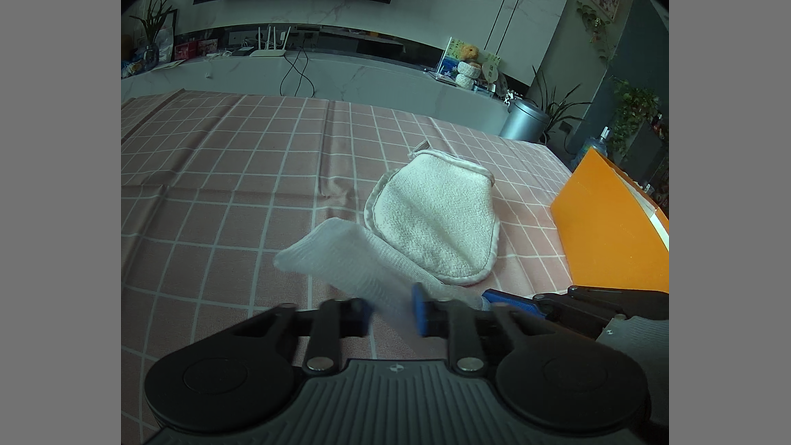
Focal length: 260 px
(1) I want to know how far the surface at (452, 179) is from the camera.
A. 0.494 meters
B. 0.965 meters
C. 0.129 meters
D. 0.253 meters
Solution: D
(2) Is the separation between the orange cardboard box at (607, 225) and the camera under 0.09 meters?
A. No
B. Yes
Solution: A
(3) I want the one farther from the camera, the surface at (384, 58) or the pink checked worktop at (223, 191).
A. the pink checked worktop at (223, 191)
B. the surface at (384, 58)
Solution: B
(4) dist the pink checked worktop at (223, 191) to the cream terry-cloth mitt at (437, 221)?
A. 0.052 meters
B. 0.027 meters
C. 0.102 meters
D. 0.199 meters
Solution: D
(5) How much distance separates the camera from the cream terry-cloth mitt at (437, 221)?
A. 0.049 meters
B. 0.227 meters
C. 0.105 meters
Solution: B
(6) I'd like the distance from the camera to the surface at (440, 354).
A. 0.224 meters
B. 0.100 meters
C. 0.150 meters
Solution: C
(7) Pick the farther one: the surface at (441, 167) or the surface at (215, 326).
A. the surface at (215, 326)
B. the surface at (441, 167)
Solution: B
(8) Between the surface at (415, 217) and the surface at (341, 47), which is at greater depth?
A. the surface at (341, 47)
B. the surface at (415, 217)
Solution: A
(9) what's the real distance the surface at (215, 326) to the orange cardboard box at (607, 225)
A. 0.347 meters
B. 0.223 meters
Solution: A
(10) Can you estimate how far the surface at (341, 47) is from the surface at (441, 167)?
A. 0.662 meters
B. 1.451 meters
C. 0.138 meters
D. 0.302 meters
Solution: B
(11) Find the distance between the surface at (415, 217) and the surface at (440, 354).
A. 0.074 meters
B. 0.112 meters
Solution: B
